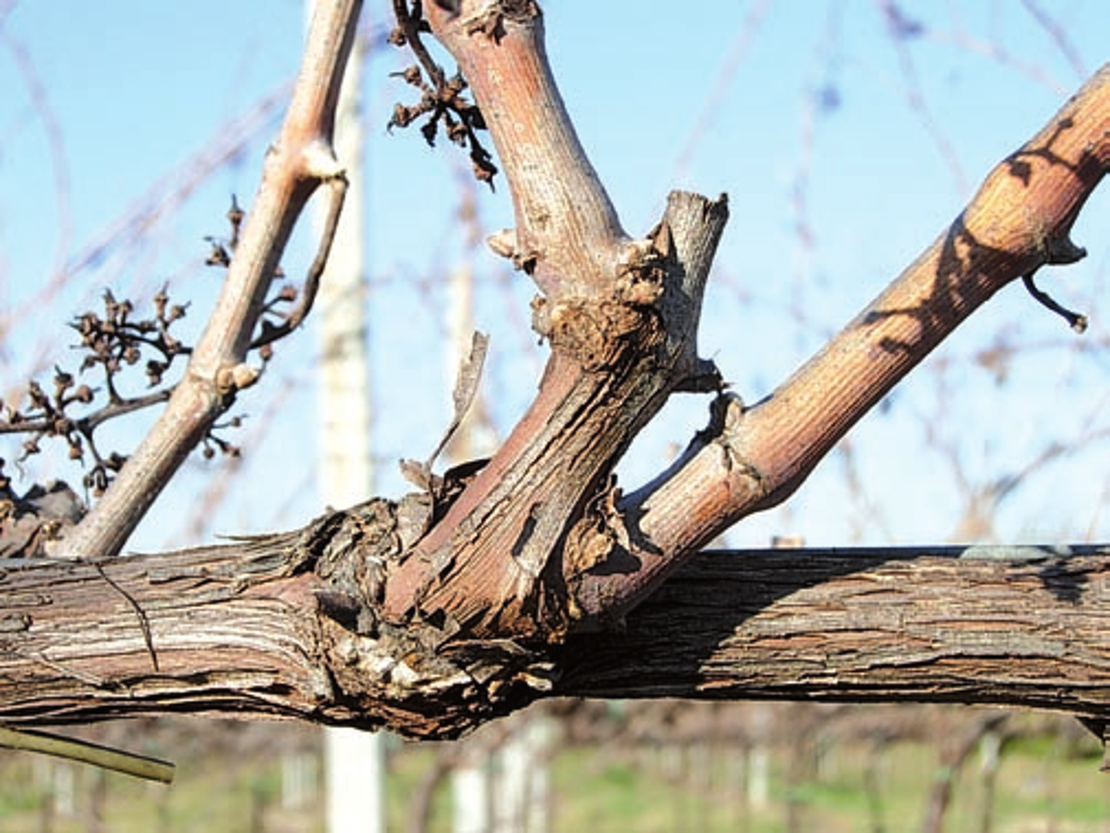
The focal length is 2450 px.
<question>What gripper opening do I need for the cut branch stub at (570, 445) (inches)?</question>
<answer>0.8</answer>
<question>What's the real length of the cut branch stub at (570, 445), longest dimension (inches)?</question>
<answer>3.5</answer>
